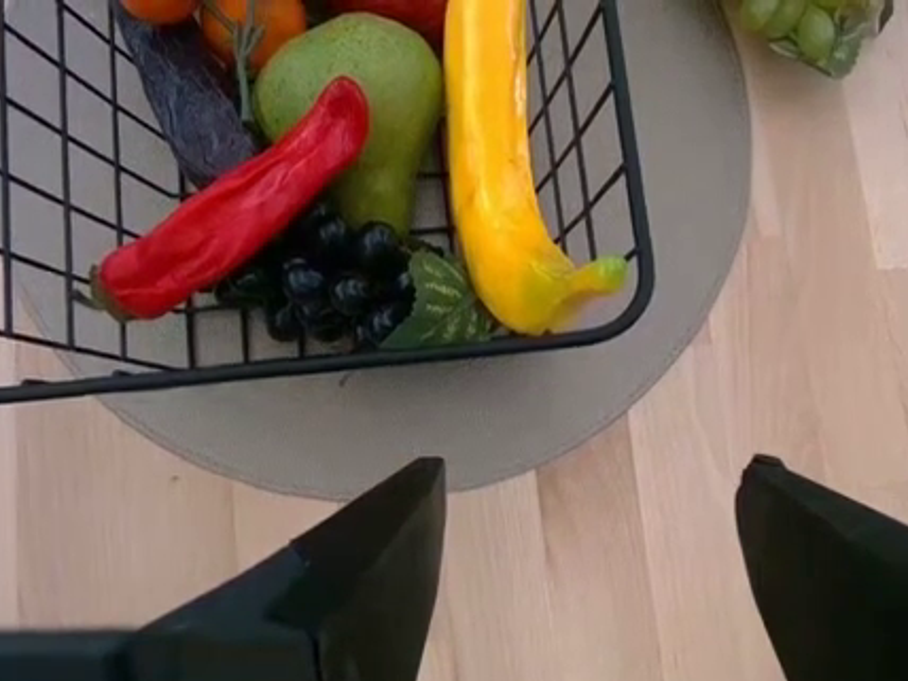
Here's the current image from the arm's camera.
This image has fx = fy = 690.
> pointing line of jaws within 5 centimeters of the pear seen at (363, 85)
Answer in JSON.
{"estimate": false}
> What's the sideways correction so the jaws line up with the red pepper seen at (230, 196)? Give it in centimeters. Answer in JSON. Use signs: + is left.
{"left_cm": 12.2}
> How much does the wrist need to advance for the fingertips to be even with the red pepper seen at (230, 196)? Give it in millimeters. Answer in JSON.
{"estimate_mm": 170}
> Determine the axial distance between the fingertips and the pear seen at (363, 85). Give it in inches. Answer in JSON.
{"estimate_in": 8.1}
